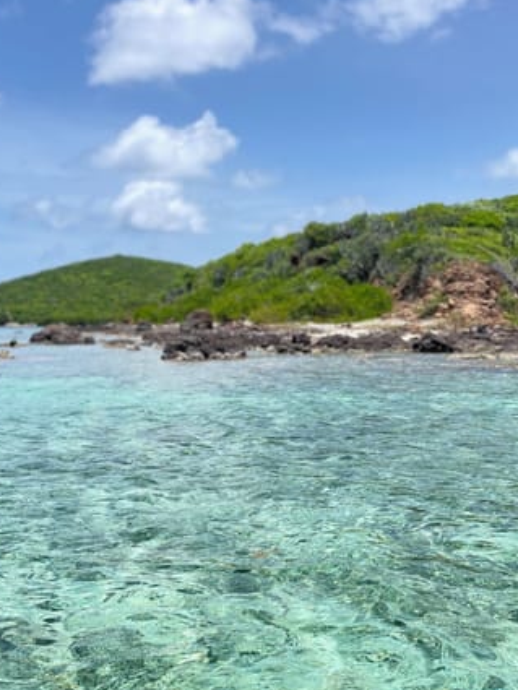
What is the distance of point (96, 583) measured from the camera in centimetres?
871

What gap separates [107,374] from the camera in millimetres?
39180

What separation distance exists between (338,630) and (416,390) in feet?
68.4

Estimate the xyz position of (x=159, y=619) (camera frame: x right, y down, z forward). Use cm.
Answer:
(-103, 285, 770)

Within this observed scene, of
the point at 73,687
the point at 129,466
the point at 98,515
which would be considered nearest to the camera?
the point at 73,687

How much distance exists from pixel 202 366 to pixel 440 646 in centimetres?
3599

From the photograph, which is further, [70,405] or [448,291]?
[448,291]

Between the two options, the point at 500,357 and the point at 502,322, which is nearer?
the point at 500,357

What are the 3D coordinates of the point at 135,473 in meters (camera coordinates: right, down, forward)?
(-2.42, 2.51, 14.71)

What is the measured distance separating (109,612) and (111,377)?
2995cm

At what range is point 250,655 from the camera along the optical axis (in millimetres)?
6937

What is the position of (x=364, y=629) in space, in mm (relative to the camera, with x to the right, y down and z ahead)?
(1062, 2856, 7505)

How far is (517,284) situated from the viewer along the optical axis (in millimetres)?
66672

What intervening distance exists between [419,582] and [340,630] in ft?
5.38

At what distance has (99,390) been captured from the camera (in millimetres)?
31211

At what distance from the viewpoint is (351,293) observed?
74.8 metres

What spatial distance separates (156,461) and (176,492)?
112 inches

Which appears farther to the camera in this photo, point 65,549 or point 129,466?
point 129,466

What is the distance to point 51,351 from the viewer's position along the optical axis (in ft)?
204

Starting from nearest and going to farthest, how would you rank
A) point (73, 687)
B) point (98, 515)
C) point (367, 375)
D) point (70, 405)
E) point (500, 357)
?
point (73, 687) → point (98, 515) → point (70, 405) → point (367, 375) → point (500, 357)

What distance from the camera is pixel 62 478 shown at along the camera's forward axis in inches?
562

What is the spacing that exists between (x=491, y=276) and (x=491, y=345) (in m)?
23.3

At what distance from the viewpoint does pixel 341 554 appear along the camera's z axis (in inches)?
384
